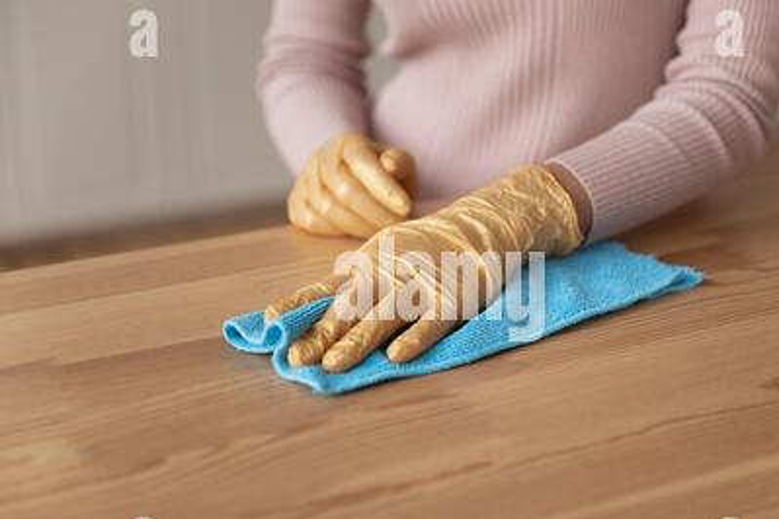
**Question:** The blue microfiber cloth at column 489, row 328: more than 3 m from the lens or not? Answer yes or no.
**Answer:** No

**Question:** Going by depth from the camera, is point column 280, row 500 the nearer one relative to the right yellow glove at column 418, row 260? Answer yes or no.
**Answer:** Yes

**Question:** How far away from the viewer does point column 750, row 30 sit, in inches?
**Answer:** That's 60.9 in.

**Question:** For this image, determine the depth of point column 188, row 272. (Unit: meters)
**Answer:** It's about 1.458 m away.

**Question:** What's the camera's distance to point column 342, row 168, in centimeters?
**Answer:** It's 154.4 cm away.

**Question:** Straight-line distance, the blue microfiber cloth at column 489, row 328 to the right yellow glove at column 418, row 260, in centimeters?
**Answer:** It's about 8.0 cm.

